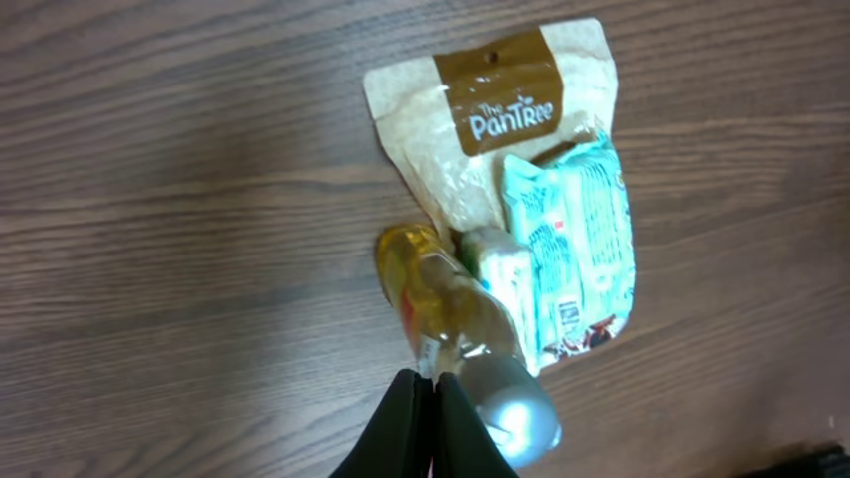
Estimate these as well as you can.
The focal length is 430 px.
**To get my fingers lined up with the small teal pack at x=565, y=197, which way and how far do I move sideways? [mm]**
right: 81 mm

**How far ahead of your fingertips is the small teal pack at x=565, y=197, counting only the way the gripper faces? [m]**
0.165 m

